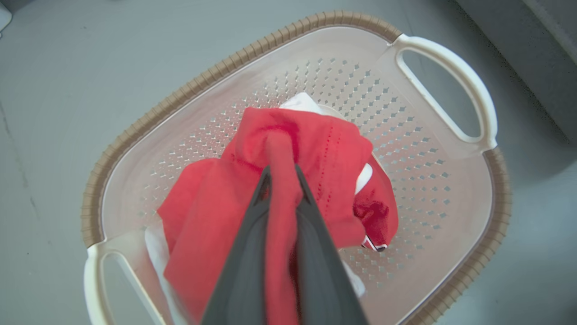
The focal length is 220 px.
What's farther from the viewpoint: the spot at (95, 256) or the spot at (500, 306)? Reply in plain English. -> The farther one is the spot at (500, 306).
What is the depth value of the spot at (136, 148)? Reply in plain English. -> 17.2cm.
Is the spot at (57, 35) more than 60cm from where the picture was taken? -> No.
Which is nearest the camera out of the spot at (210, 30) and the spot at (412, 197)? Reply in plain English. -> The spot at (412, 197) is the nearer one.
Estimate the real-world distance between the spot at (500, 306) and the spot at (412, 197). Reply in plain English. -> Just about 24.2cm.
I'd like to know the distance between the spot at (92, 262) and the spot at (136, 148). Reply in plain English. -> About 8.4cm, straight-line.
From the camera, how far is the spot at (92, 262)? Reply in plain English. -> Approximately 14.0cm.
